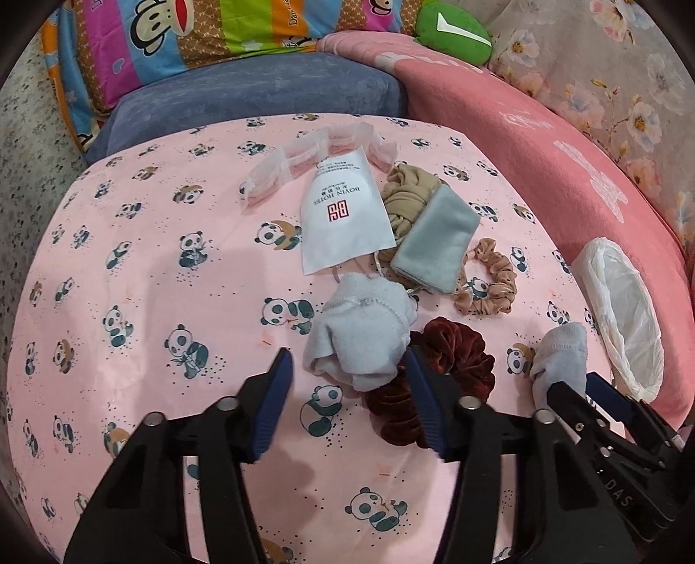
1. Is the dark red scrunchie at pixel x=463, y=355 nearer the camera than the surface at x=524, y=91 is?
Yes.
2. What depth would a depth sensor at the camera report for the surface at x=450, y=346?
It's about 0.152m away.
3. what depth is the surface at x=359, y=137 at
Depth: 0.258m.
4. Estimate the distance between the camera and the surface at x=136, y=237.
Close to 0.187m.
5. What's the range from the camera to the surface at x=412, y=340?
It's about 0.154m away.
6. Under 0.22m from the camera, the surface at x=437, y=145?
No.
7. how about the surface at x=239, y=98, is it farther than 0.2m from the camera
Yes.
